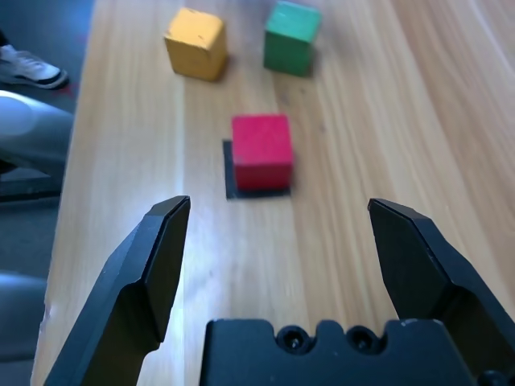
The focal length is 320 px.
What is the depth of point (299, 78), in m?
0.286
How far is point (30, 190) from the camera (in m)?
0.963
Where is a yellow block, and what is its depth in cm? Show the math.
Pixel: (195, 39)
Edge pixels: (165, 36), (226, 51)
Apparent span = sqrt((226 - 165)^2 + (51 - 36)^2) = 63 px
Physical span: about 5.4 cm
Depth = focal length * physical span / apparent span = 320 * 5.4 / 63 = 27.4 cm
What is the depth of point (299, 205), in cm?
23.5
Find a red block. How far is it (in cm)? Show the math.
Pixel: (261, 142)
Edge pixels: (262, 115), (262, 189)
Apparent span = 189 - 115 = 74 px
Physical span: about 5.3 cm
Depth = focal length * physical span / apparent span = 320 * 5.3 / 74 = 22.9 cm
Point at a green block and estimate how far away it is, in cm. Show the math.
Pixel: (292, 24)
Edge pixels: (266, 33), (312, 42)
Apparent span = sqrt((312 - 266)^2 + (42 - 33)^2) = 47 px
Physical span: about 3.9 cm
Depth = focal length * physical span / apparent span = 320 * 3.9 / 47 = 26.6 cm
